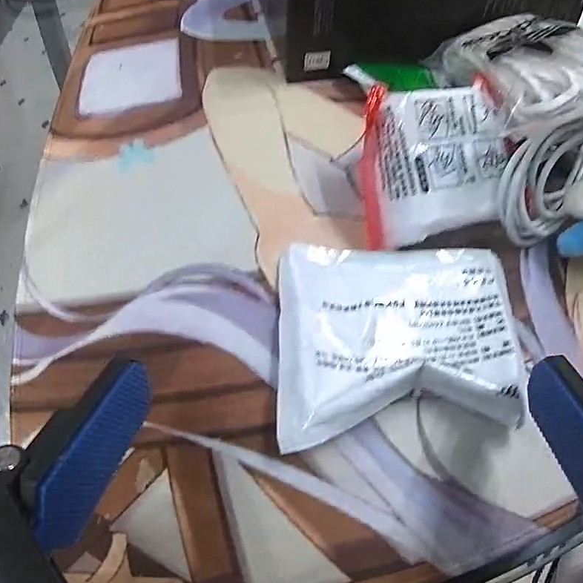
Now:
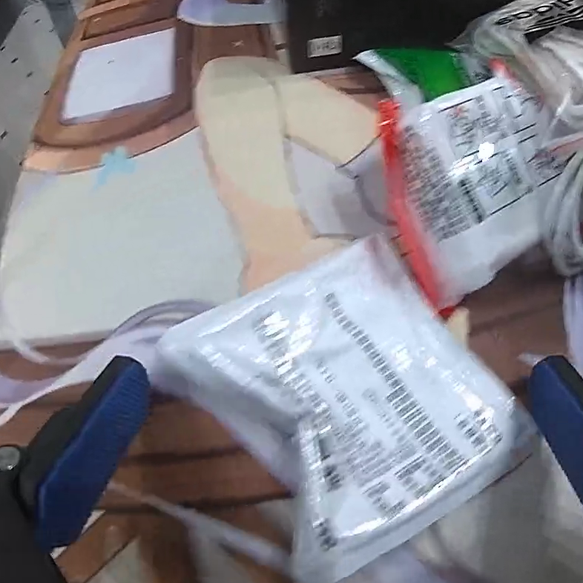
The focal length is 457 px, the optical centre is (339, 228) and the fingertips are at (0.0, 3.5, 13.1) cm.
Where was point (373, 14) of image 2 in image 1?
[359, 35]
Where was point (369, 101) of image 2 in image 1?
[354, 109]
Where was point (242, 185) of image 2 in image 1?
[250, 173]
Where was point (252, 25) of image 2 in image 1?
[249, 40]
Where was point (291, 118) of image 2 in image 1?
[289, 120]
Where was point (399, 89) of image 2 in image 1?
[379, 98]
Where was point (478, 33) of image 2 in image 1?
[447, 52]
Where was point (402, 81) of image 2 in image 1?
[381, 92]
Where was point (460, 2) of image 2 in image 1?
[433, 26]
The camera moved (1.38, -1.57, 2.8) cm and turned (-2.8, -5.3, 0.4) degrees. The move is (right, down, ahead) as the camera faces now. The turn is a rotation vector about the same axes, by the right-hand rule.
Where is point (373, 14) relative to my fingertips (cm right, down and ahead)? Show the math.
In image 1: (359, 35)
Lens distortion: large, but it mostly cancels out here
Without the rotation = (359, 35) rotated by (2.8, 5.3, -0.4) degrees = (401, 6)
Disparity in x = 401 - 373 = 28 px
Pixels from centre = 401 - 339 = 62 px
Depth = (focal length · move right - pixels from centre · move ahead) / disparity = (457 · 1.38 - 62 · 2.8) / 28 = (630.66 - 173.6) / 28 = 457.06 / 28 = 16.3 cm
Right of the camera ≈ 1.3 cm
Down from the camera ≈ -8.3 cm
From the fingertips = (right, down, depth) - fingertips = (1.3, -8.3, 16.3) - (0.0, 3.5, 13.1) = (1.3, -11.8, 3.2) cm
Between the fingers? no
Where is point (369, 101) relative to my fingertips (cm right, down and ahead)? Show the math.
In image 1: (354, 109)
Lens distortion: small
Without the rotation = (354, 109) rotated by (2.8, 5.3, -0.4) degrees = (396, 84)
Disparity in x = 396 - 369 = 27 px
Pixels from centre = 396 - 339 = 57 px
Depth = (focal length · move right - pixels from centre · move ahead) / disparity = (457 · 1.38 - 57 · 2.8) / 27 = (630.66 - 159.6) / 27 = 471.06 / 27 = 17.4 cm
Right of the camera = (x - centre x) · depth / focal length = (369 - 339) · 17.4 / 457 = 1.1 cm
Down from the camera = (y - centre y) · depth / focal length = (101 - 228) · 17.4 / 457 = -4.8 cm
From the fingertips = (right, down, depth) - fingertips = (1.1, -4.8, 17.4) - (0.0, 3.5, 13.1) = (1.1, -8.3, 4.3) cm
Between the fingers? no
